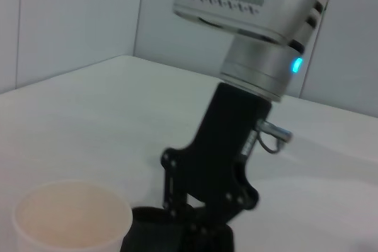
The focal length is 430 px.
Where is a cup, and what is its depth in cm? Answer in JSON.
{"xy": [71, 225], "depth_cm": 29.3}
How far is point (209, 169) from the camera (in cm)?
31.6
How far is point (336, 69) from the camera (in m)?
0.87
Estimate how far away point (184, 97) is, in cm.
77.3
